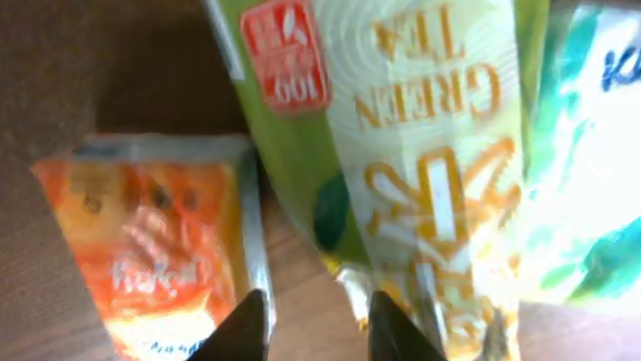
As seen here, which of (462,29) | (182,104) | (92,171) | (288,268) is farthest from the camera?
(288,268)

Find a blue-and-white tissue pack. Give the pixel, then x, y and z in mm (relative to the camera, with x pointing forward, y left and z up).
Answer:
[616,133], at (81, -66, 10)

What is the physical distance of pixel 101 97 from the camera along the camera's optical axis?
0.361 feet

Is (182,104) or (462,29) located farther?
(182,104)

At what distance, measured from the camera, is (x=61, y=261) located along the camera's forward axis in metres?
0.140

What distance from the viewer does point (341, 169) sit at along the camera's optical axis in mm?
73

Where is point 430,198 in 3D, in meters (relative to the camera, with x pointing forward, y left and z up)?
(0.072, -0.022, -0.004)

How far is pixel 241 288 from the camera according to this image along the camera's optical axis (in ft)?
0.347

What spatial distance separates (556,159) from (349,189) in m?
0.049

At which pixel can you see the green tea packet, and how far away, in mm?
(431, 144), 68 mm

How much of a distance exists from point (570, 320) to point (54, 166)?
0.189 meters

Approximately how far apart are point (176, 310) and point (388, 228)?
7.1cm

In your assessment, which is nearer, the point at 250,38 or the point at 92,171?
the point at 250,38

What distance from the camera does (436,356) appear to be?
6.2 cm

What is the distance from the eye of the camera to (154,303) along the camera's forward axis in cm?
10.6

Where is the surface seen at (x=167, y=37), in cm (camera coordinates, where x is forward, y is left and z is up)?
(10.2, 4.4, 4.1)

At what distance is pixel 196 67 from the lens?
0.346 ft

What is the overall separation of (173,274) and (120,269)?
15mm

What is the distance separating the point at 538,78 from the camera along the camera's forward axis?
0.249 ft
